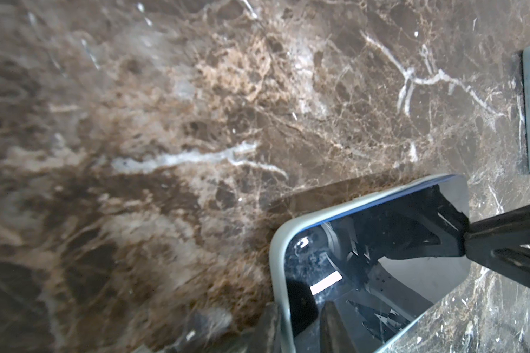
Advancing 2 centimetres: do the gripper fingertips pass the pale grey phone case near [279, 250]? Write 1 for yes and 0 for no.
1
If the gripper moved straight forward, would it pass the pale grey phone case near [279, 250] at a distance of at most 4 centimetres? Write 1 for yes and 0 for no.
1
